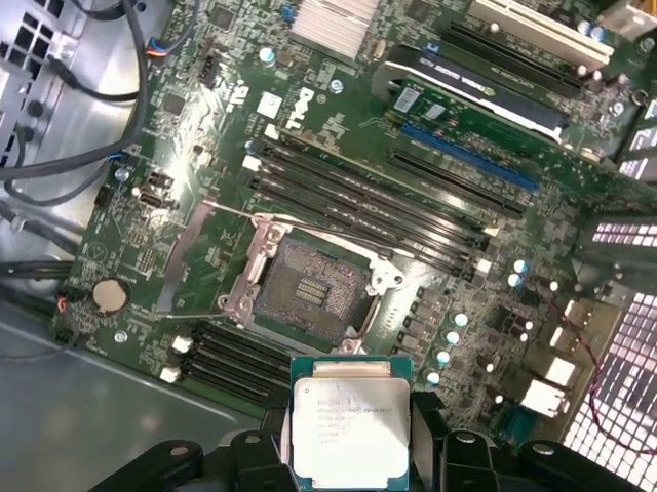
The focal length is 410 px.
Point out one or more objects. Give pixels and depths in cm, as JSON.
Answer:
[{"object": "open socket", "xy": [307, 287], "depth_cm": 25.5}, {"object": "cpu", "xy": [349, 424], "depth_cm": 14.3}]

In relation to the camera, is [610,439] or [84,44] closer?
[610,439]

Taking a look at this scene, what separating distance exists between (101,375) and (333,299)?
147 mm

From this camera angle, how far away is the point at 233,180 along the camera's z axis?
250 millimetres

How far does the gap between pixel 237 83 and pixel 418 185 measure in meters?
0.127

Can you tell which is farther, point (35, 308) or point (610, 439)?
point (35, 308)

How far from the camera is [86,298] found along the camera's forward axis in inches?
9.99

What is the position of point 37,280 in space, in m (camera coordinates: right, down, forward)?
(-0.190, 0.019, 0.262)

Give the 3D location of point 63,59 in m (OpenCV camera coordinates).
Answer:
(-0.166, -0.120, 0.252)

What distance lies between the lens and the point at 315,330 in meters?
0.257

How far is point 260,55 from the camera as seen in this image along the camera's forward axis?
0.237m

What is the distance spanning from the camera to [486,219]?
25.5cm

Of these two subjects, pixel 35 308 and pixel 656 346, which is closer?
pixel 656 346

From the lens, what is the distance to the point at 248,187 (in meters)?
0.247

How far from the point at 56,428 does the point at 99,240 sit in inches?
4.28

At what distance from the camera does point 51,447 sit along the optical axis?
189mm

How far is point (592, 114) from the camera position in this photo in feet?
0.823

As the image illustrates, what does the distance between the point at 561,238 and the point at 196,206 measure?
0.761ft
